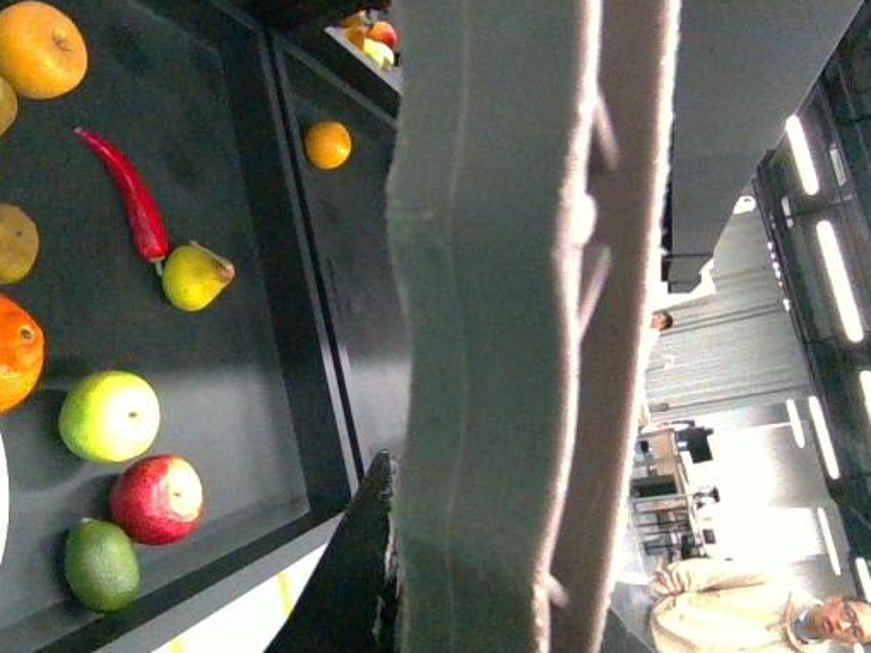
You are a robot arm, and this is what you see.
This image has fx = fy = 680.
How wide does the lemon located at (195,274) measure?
approx. 6.3 centimetres
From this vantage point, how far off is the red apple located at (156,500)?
approx. 58.4 centimetres
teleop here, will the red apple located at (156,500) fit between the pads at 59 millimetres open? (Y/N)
N
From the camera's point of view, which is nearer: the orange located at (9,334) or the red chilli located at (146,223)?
the orange
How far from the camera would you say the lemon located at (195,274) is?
approx. 71.8 centimetres
